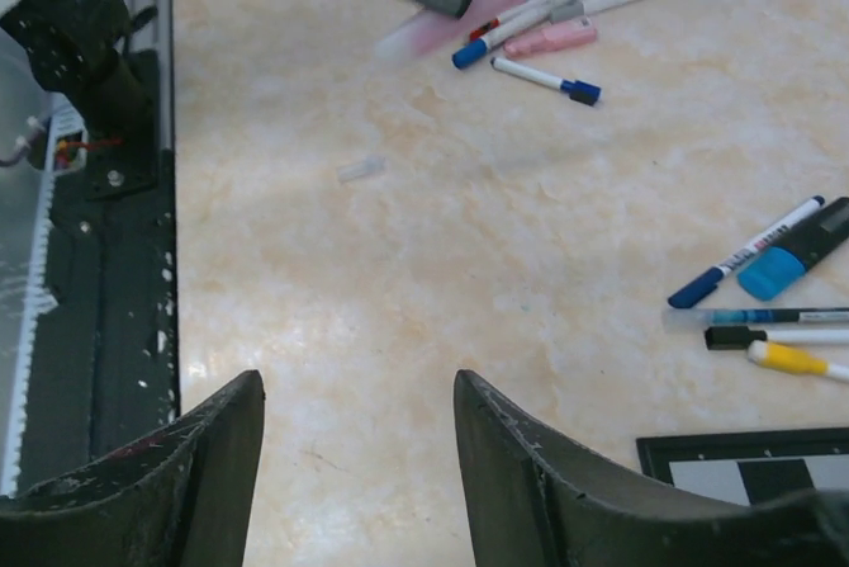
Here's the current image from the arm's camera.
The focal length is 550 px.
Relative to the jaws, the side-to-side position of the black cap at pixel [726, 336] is 232 millimeters to the right.
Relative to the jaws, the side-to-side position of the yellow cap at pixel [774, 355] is 256 millimeters to the right.
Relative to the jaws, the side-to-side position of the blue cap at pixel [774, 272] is 271 millimeters to the right.
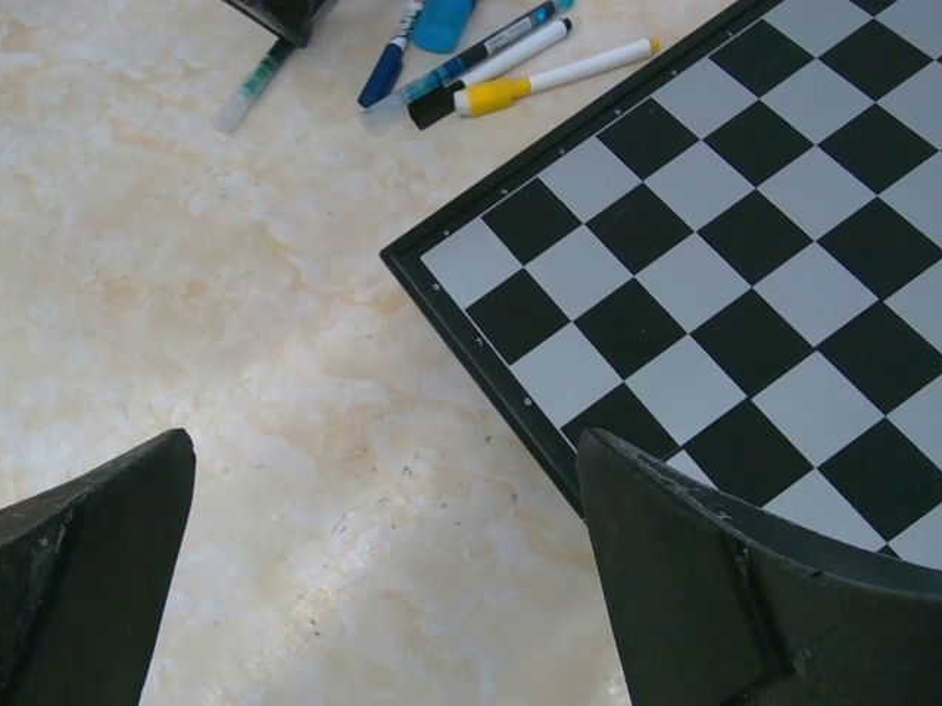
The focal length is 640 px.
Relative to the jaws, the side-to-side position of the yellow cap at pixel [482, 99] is 48 millimeters to the right.
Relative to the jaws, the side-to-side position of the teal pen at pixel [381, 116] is 7 millimeters to the left.
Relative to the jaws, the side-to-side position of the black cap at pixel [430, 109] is 20 millimeters to the right.
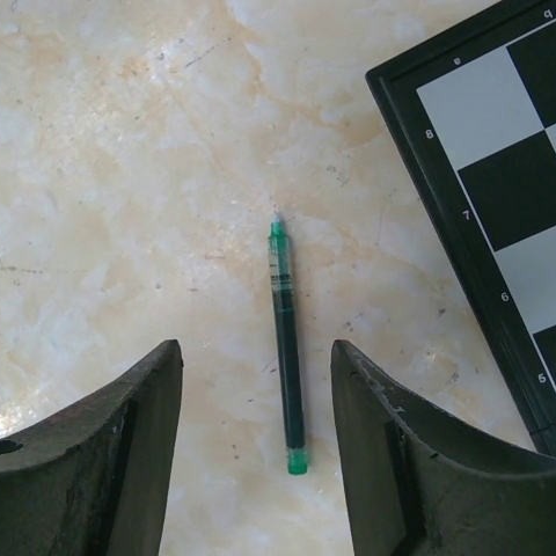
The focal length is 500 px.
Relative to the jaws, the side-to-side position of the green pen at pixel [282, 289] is 9 millimeters to the right.
